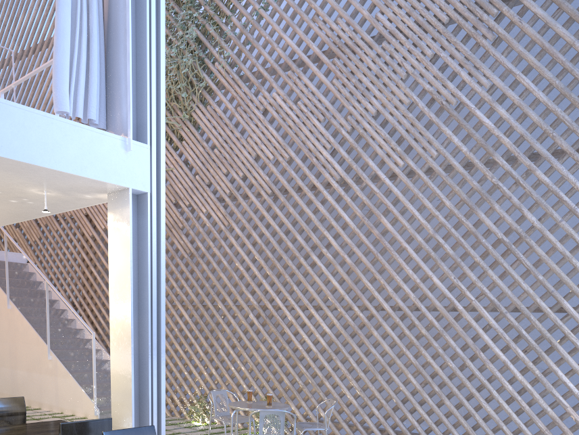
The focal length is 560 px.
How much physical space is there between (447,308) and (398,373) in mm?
476

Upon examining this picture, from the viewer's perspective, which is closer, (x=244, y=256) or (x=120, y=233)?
(x=120, y=233)

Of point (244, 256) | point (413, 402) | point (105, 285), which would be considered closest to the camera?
point (413, 402)

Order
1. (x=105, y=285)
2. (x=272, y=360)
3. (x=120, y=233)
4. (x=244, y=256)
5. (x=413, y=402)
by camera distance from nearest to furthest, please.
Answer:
(x=120, y=233) < (x=413, y=402) < (x=272, y=360) < (x=244, y=256) < (x=105, y=285)

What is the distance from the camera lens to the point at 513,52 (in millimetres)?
4574

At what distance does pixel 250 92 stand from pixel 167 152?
84 cm

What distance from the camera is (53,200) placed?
2437 mm

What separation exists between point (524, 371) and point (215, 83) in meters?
2.97

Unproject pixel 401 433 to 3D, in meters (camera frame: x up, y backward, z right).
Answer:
(-1.28, -3.28, 0.71)

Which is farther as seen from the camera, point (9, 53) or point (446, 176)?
point (9, 53)

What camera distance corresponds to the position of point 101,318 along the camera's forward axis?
4.98 metres

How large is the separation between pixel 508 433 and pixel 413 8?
8.04 feet

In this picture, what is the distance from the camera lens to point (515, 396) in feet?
9.55

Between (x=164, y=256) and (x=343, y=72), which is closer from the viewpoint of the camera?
(x=164, y=256)

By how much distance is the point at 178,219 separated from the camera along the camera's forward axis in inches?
180

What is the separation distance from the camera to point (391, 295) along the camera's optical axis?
3445 millimetres

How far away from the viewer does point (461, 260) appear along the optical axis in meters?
3.26

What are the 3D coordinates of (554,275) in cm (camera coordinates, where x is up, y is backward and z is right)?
(-39, -401, 182)

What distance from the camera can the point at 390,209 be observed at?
3565 millimetres

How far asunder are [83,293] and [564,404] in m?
4.09

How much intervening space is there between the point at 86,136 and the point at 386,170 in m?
3.34

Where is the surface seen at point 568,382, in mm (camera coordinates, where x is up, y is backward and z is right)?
(-805, -2794, 1438)

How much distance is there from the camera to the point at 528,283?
13.5 ft
